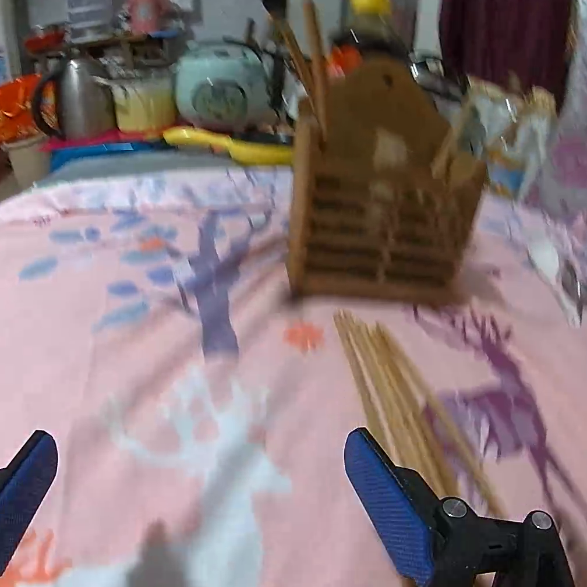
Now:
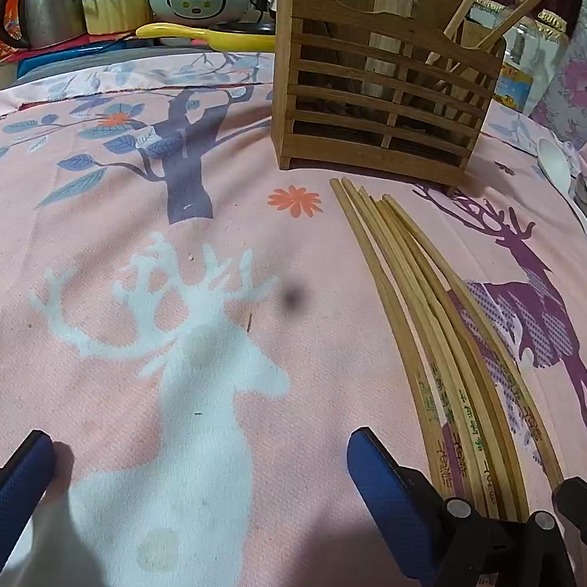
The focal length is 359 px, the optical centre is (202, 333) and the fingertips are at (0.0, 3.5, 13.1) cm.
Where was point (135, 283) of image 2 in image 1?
[178, 407]
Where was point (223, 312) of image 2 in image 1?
[245, 431]
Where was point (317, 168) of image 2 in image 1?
[324, 302]
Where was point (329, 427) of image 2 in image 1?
[321, 515]
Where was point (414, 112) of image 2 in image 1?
[406, 247]
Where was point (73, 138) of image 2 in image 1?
[117, 260]
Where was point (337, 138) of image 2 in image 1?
[340, 276]
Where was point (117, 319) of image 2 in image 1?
[166, 434]
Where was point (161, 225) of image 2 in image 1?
[197, 358]
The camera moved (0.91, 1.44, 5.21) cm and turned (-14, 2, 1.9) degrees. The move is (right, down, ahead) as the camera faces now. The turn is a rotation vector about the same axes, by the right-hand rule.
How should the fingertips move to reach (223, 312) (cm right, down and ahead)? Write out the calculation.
Match in image 1: (245, 431)
Lens distortion: too large to triangulate
Depth by eye: about 14.1 cm
Right of the camera = (x - centre x) * depth / focal length = (223 - 202) * 14.1 / 359 = 0.8 cm
Down from the camera = (y - centre y) * depth / focal length = (312 - 333) * 14.1 / 359 = -0.8 cm
Offset = (right, down, depth) - fingertips = (0.8, -0.8, 14.1) - (0.0, 3.5, 13.1) = (0.8, -4.3, 1.0) cm
Would the fingertips close on that exact spot? no
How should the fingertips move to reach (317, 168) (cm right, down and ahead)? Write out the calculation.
Match in image 1: (324, 302)
Lens distortion: too large to triangulate
Depth by eye: about 21.0 cm
Right of the camera: about 7.6 cm
Down from the camera: about -10.8 cm
Offset = (right, down, depth) - fingertips = (7.6, -10.8, 21.0) - (0.0, 3.5, 13.1) = (7.6, -14.3, 7.9) cm
Would the fingertips close on that exact spot? no
